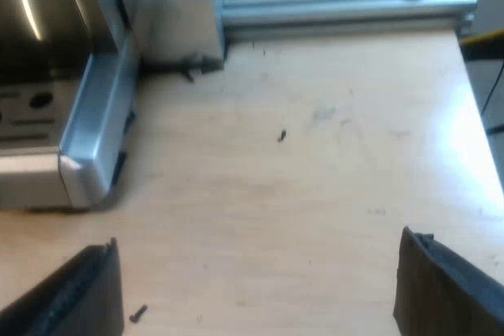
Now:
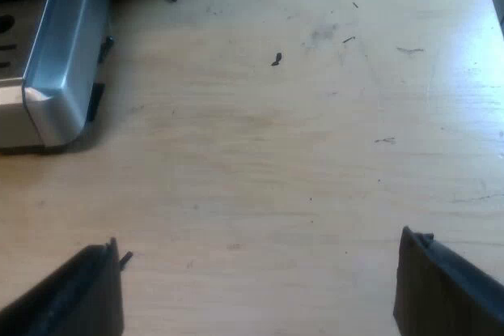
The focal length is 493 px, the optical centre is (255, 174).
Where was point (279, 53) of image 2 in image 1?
[284, 130]
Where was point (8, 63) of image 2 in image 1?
[46, 134]
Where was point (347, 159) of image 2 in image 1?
[343, 227]
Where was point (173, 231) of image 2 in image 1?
[185, 288]
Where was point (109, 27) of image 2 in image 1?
[133, 103]
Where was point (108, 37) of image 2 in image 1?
[131, 112]
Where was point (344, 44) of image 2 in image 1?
[341, 124]
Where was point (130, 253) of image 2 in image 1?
[145, 306]
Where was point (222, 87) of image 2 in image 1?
[232, 159]
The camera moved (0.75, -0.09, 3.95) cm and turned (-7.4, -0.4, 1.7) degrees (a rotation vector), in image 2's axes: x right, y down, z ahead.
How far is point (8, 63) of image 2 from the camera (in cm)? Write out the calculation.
In image 1: (46, 134)
Lens distortion: small
Without the rotation = (46, 134) rotated by (7.4, 0.4, -1.7) degrees = (44, 75)
Shift in x = 44 - 8 = 36 px
Pixels from centre = 44 - 255 = -211 px
Depth = (focal length * move right - pixels from centre * move ahead) / shift = (493 * 0.75 - (-211) * 3.95) / 36 = (369.75 - (-833.45)) / 36 = 1203.2 / 36 = 33.4 cm
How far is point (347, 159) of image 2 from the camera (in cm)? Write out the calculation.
In image 1: (343, 227)
Lens distortion: small
Without the rotation = (343, 227) rotated by (7.4, 0.4, -1.7) degrees = (347, 160)
Shift in y = 160 - 159 = 1 px, too small to triangulate
Depth: about 33.0 cm
